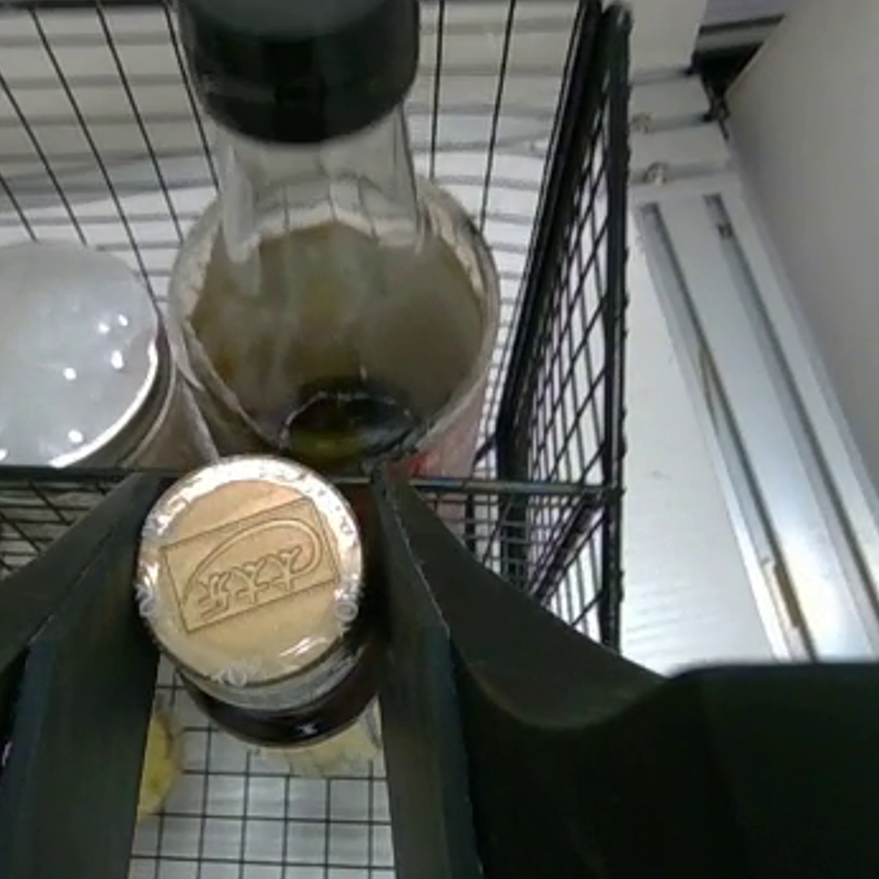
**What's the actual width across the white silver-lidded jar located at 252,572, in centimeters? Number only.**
2.7

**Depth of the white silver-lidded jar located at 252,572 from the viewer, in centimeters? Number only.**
12.0

